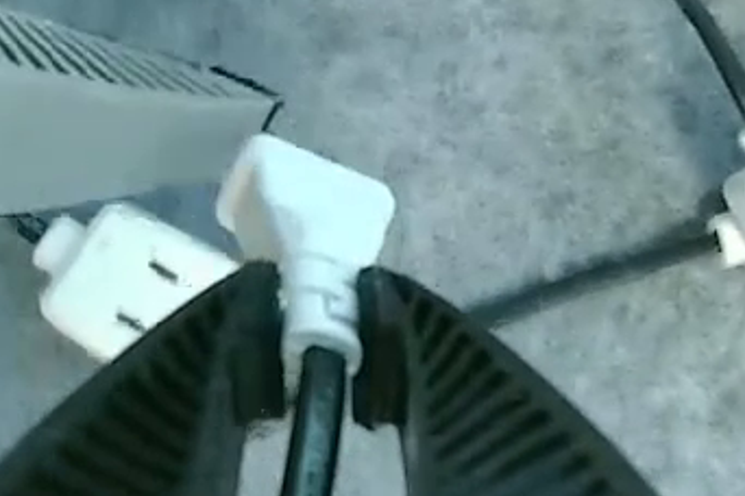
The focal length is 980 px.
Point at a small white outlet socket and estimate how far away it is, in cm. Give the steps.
Position in the image: (131, 279)
Opposite edges: (45, 316), (171, 227)
Apparent size = √((171 - 45)² + (316 - 227)²) = 154 px
Actual size ≈ 3.0 cm
Distance = focal length · actual size / apparent size = 980 · 3.0 / 154 = 19.1 cm
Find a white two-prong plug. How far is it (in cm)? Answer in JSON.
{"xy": [306, 227], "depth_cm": 13.5}
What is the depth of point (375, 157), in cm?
23.1
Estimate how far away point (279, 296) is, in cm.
12.7
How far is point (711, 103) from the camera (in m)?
0.24
